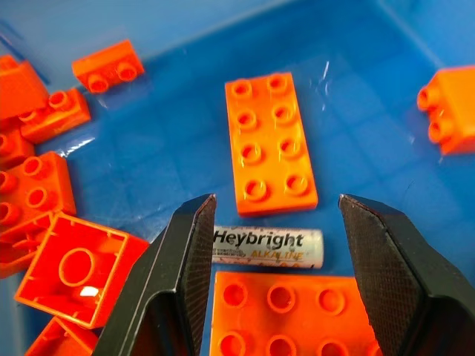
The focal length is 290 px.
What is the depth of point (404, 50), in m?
0.152
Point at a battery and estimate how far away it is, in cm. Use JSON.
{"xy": [266, 248], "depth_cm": 11.1}
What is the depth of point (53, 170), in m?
0.137
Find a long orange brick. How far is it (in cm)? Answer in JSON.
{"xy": [272, 144], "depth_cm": 12.7}
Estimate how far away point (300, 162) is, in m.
0.123
